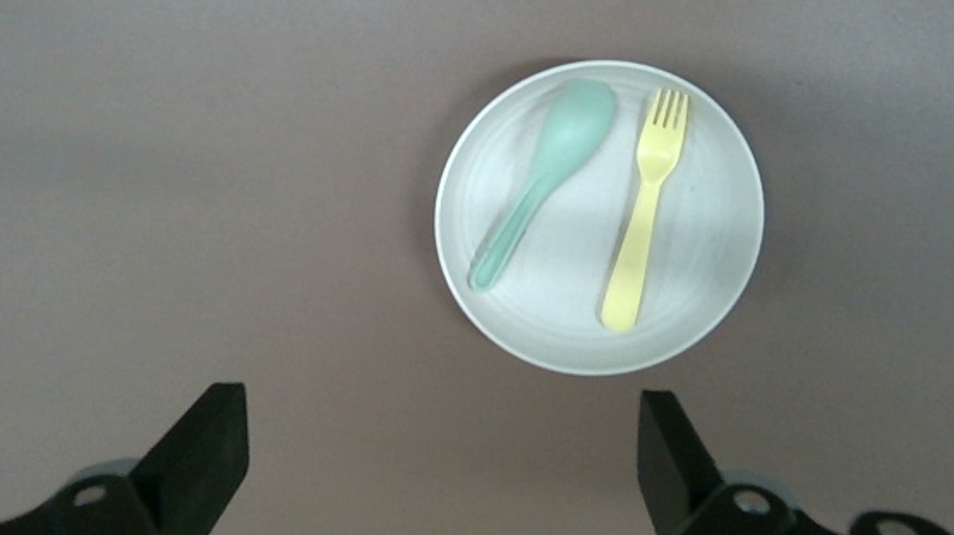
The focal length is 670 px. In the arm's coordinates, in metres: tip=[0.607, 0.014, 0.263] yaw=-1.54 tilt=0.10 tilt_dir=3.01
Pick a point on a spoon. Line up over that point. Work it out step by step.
Spoon: pixel (541, 177)
Spot straight below the gripper: (476, 198)
Offset right in the image ~ 0.041 m
Offset up in the image ~ 0.016 m
Image right, in the arm's axes = (cos(yaw), sin(yaw)) = (cos(-1.54), sin(-1.54)) = (0.031, -1.000)
Image up, in the arm's axes = (-sin(yaw), cos(yaw)) = (1.000, 0.031)
Move = offset right * image right + offset up * image up = 0.041 * (0.031, -1.000) + 0.016 * (1.000, 0.031) = (0.017, -0.041) m
Target = tip + move = (0.607, 0.014) + (0.017, -0.041) = (0.624, -0.027) m
Distance to move = sqrt(0.017**2 + (-0.041)**2) = 0.044 m
Lined up already (within 0.02 m)? 0.044 >= 0.02, so no
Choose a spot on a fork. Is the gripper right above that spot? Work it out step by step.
Fork: pixel (644, 222)
Spot straight below the gripper: (476, 198)
Offset right in the image ~ 0.106 m
Offset up in the image ~ -0.015 m
Image right, in the arm's axes = (cos(yaw), sin(yaw)) = (cos(-1.54), sin(-1.54)) = (0.031, -1.000)
Image up, in the arm's axes = (-sin(yaw), cos(yaw)) = (1.000, 0.031)
Move = offset right * image right + offset up * image up = 0.106 * (0.031, -1.000) + (-0.015) * (1.000, 0.031) = (-0.012, -0.106) m
Target = tip + move = (0.607, 0.014) + (-0.012, -0.106) = (0.595, -0.092) m
Distance to move = sqrt((-0.012)**2 + (-0.106)**2) = 0.107 m
Lined up (within 0.02 m)? 0.107 >= 0.02, so no
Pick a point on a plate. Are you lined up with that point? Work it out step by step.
Plate: pixel (601, 331)
Spot straight below the gripper: (476, 198)
Offset right in the image ~ 0.081 m
Offset up in the image ~ -0.093 m
Image right, in the arm's axes = (cos(yaw), sin(yaw)) = (cos(-1.54), sin(-1.54)) = (0.031, -1.000)
Image up, in the arm's axes = (-sin(yaw), cos(yaw)) = (1.000, 0.031)
Move = offset right * image right + offset up * image up = 0.081 * (0.031, -1.000) + (-0.093) * (1.000, 0.031) = (-0.090, -0.084) m
Target = tip + move = (0.607, 0.014) + (-0.090, -0.084) = (0.517, -0.070) m
Distance to move = sqrt((-0.090)**2 + (-0.084)**2) = 0.123 m
Lined up (within 0.02 m)? 0.123 >= 0.02, so no
